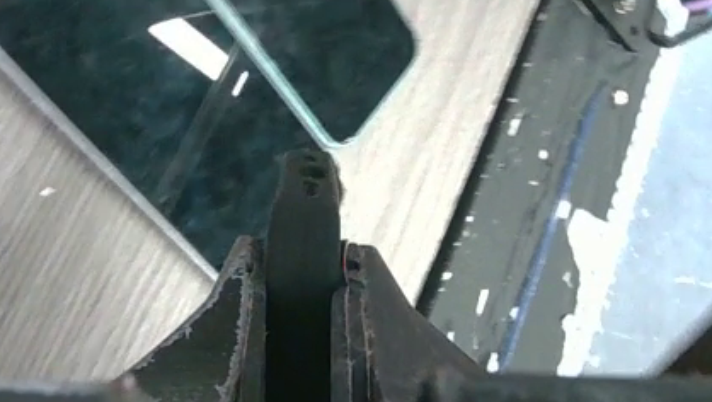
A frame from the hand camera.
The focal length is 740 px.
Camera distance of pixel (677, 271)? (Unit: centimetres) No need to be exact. 50
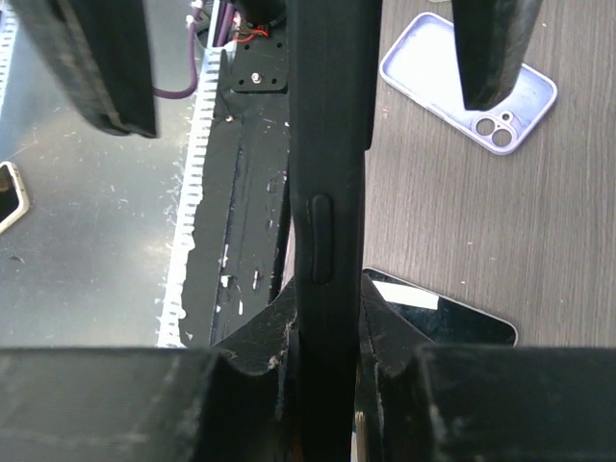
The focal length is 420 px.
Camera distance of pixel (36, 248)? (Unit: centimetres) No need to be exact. 56
